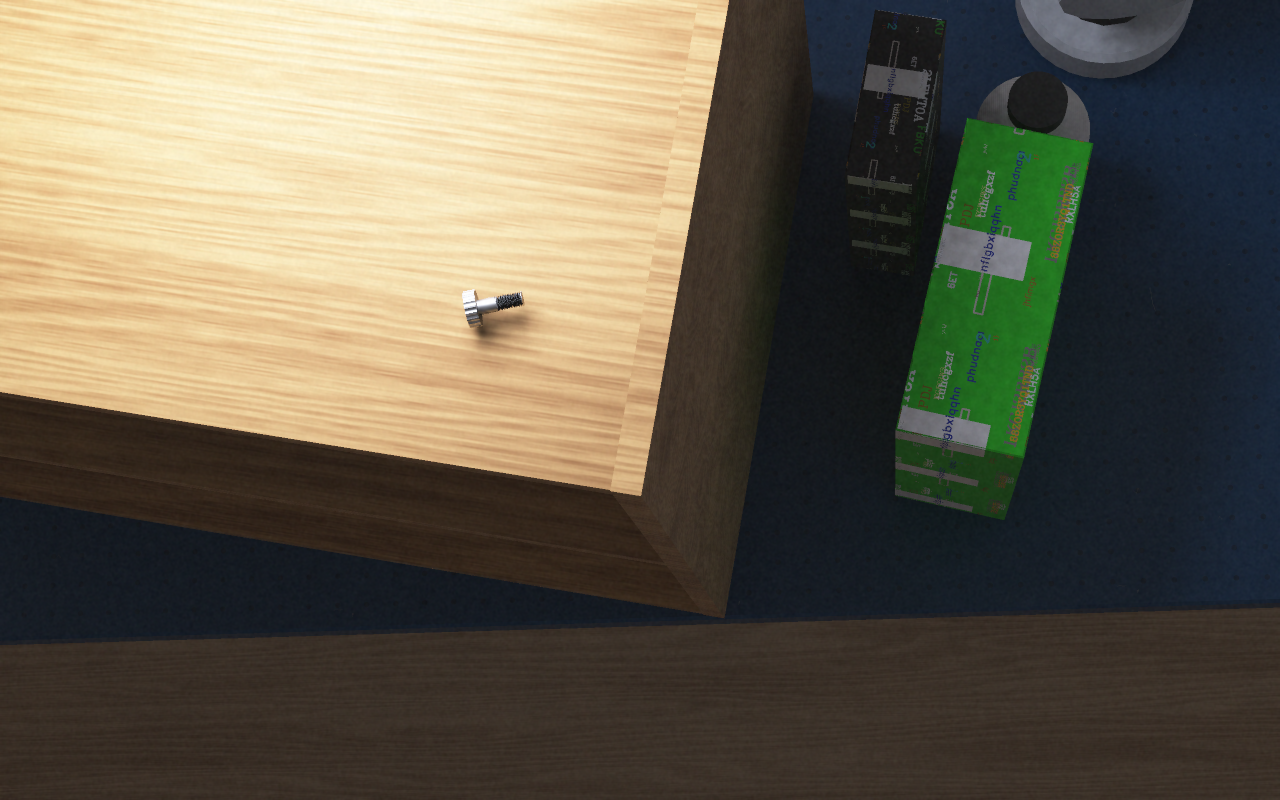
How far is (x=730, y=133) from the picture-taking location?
3.351 feet

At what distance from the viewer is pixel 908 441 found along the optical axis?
3.876ft

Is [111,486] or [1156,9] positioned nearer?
[1156,9]

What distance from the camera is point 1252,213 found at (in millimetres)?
1374

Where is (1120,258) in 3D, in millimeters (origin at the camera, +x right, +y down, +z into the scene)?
(274, -81, 1377)

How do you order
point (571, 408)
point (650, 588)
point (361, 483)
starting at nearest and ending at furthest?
point (571, 408), point (361, 483), point (650, 588)

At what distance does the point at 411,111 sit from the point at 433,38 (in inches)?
1.22

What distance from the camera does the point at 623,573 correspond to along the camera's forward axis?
1360 mm

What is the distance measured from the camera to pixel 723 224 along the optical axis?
41.27 inches

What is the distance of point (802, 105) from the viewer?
1.35 m

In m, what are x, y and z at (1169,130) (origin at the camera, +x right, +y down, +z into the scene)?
(0.304, -0.155, 1.388)

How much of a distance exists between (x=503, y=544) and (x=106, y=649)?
0.86 m

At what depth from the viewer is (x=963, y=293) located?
1168 millimetres

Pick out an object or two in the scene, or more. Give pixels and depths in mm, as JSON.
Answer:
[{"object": "box", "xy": [988, 317], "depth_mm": 1164}]

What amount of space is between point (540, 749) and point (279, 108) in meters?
1.19

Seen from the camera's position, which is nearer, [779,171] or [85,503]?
[779,171]

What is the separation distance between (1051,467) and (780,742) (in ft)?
2.44

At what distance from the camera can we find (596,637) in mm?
2082
